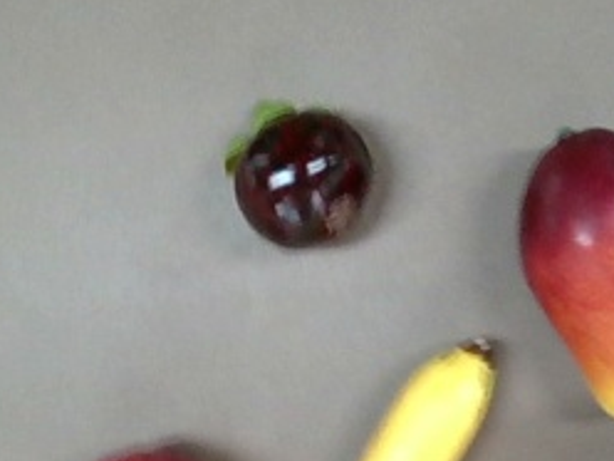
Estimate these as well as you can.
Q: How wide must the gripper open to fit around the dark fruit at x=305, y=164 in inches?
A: 2 in.
